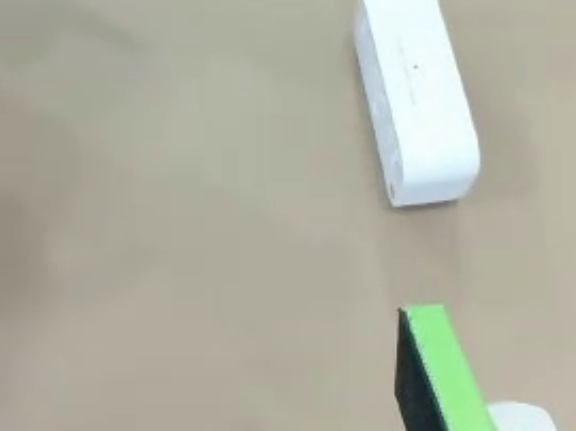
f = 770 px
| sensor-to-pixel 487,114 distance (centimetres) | 53.2 |
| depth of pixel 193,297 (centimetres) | 48.5 |
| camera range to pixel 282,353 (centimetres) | 47.7 |
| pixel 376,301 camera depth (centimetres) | 48.9 |
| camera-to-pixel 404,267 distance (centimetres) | 49.6 |
